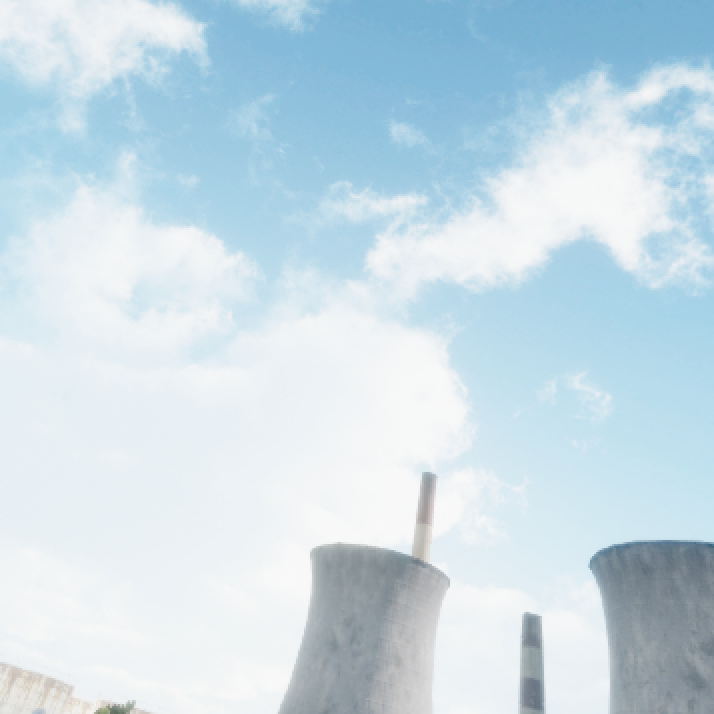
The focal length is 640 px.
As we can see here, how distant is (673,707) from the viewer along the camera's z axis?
80.2 metres

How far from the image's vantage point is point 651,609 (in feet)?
283

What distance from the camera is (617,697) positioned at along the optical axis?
8723 centimetres

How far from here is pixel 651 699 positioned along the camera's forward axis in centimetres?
8218

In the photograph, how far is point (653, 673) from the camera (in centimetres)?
8329

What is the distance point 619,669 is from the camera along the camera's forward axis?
8805 cm

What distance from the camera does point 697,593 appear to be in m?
84.3

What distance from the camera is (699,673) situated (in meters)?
80.6

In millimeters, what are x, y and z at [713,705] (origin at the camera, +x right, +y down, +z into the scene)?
(37773, 35664, 78461)

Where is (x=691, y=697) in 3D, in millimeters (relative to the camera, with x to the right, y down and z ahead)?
(36088, 35492, 79676)

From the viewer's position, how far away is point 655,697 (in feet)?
269
